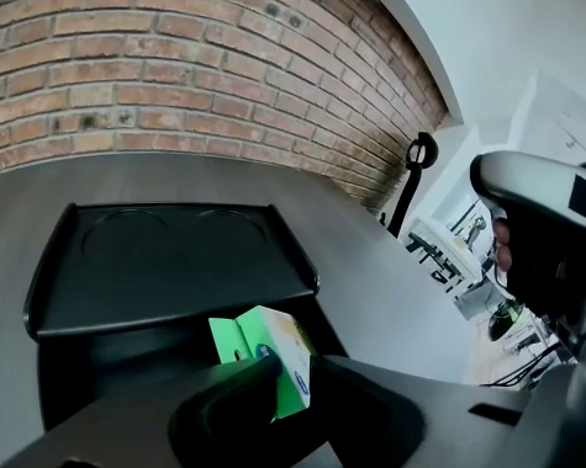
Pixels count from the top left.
[INFO] camera range to the surface at [359, 244] (millimetres): 452
[INFO] camera range to the surface at [131, 258] (millimetres): 127
[INFO] depth at the surface at [195, 245] (millimetres): 166
[INFO] true distance the surface at [336, 274] to the surface at [195, 245] (millimetres): 243
[INFO] d(the surface at [189, 166], the surface at [137, 171]) (millimetres): 127
